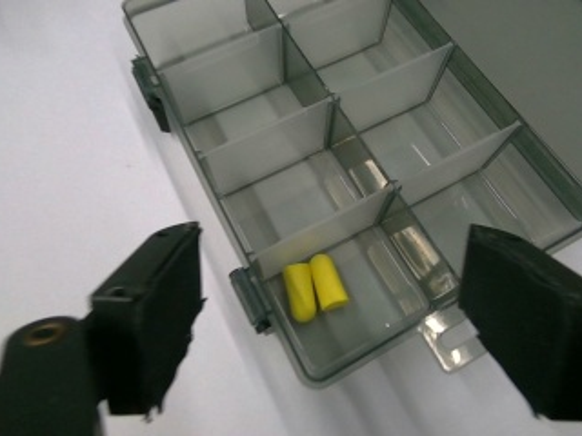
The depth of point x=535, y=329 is 7 centimetres.
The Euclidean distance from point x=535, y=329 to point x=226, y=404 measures 13 centimetres.
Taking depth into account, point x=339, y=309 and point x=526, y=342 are 11 centimetres apart.
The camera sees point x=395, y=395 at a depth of 17 centimetres.
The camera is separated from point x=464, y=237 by 19 centimetres.
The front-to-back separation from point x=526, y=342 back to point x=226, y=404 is 9 centimetres.
